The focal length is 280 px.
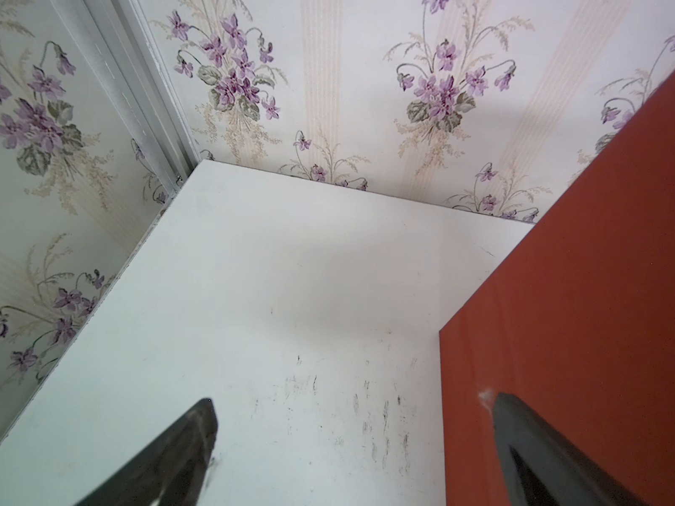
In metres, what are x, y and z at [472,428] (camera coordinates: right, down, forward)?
(0.092, 0.112, 0.188)

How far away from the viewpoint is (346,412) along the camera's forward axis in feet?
0.777

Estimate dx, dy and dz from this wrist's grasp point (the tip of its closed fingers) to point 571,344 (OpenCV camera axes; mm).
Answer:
(90, -13, 17)

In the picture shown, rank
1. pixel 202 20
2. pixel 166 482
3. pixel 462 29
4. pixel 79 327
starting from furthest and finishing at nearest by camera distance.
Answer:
pixel 79 327
pixel 202 20
pixel 462 29
pixel 166 482

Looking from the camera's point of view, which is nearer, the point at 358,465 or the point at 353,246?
the point at 358,465

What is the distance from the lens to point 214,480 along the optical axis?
215 millimetres

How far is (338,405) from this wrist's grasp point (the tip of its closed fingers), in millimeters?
160

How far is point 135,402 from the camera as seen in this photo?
0.242 m

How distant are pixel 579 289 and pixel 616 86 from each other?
276 millimetres

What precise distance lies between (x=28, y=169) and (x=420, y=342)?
0.372m

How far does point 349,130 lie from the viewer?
0.339 m

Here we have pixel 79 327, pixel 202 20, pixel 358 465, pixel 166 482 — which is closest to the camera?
pixel 166 482

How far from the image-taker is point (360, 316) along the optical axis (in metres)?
0.282

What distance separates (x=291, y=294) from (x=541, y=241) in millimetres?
221

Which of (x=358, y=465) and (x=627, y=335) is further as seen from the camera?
(x=358, y=465)

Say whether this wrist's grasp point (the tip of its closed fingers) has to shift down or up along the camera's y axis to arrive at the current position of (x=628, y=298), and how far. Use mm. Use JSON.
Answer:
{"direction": "up", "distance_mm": 35}

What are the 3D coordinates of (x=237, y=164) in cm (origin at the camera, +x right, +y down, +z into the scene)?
(-13.8, -11.6, 40.8)

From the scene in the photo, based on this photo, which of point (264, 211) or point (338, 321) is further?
point (264, 211)

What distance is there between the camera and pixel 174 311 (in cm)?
28.3

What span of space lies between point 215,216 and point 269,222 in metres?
0.064

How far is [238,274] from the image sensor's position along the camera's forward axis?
0.305 metres

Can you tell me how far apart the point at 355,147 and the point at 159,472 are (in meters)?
0.335

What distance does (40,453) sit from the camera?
224mm

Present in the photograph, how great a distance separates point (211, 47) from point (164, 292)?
0.783 ft

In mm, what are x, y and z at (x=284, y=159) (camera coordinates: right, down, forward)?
(-69, -118, 387)

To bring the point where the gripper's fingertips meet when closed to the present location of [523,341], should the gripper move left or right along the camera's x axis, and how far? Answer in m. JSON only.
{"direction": "right", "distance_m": 0.091}

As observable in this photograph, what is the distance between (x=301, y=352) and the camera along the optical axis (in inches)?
10.35
